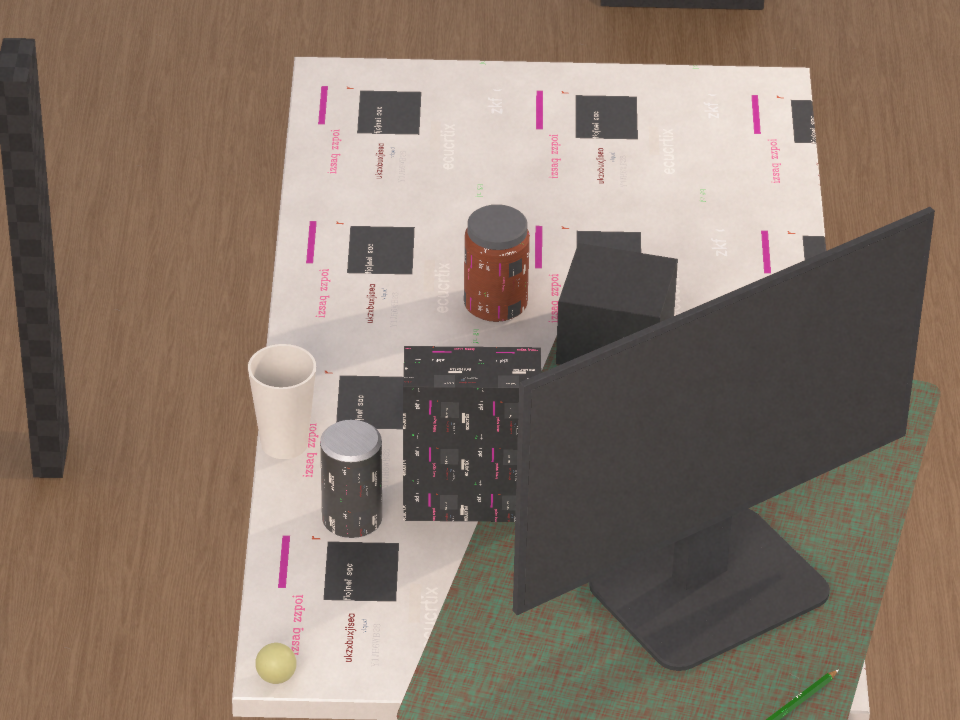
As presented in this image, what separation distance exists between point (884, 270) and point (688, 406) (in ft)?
0.832

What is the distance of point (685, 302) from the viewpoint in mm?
4023

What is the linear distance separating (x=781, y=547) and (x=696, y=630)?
160mm

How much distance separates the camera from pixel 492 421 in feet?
11.938

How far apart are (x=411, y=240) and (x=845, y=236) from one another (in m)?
1.599

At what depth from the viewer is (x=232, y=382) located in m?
5.260

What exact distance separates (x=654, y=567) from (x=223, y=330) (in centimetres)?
180.0

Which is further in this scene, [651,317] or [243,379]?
[243,379]

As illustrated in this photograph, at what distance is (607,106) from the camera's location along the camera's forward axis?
4.309 metres

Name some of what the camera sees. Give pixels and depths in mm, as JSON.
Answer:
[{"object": "can", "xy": [351, 478], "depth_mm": 3650}, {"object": "jar", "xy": [496, 263], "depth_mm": 3925}]

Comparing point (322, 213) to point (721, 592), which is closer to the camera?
point (721, 592)

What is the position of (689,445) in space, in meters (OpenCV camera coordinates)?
(0.214, 0.087, 3.485)

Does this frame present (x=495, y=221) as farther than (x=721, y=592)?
Yes

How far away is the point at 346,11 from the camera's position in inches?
236.34

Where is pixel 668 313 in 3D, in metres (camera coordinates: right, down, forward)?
(0.217, -0.054, 3.929)

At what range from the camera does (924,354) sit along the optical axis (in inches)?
209.96

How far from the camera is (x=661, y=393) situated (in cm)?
340.8

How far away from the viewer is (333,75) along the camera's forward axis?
4.350m
